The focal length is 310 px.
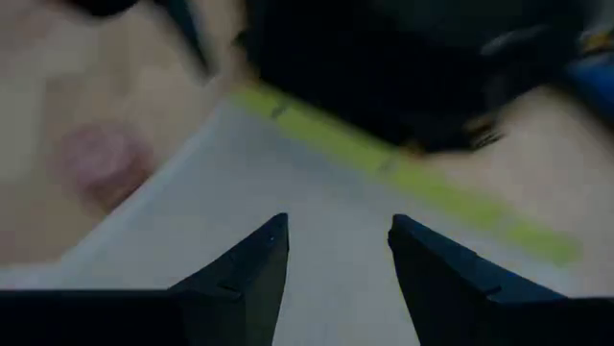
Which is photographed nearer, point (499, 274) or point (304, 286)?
point (499, 274)

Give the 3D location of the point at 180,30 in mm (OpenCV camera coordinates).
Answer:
(-68, -77, 165)

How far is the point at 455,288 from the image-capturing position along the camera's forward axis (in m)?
0.066

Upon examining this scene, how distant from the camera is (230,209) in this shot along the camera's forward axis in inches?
10.57

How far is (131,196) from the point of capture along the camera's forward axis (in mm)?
265

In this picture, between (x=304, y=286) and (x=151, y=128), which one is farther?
(x=151, y=128)

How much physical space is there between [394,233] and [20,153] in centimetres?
34.1

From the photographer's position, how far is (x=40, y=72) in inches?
13.35

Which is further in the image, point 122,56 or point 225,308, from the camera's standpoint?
point 122,56

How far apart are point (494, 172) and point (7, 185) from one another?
1.494ft

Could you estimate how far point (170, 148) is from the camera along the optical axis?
0.300m

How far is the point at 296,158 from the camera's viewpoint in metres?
0.305

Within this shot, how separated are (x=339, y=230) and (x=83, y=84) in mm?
316

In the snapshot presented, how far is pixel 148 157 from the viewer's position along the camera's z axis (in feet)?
0.952

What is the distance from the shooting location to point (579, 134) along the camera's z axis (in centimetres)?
38.0

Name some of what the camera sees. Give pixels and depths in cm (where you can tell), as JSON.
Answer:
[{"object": "pink tin", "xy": [96, 158], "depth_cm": 24.1}, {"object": "backpack", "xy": [413, 78]}]

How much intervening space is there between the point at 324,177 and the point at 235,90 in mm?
152

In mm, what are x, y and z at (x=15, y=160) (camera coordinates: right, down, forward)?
(-260, -12, 274)
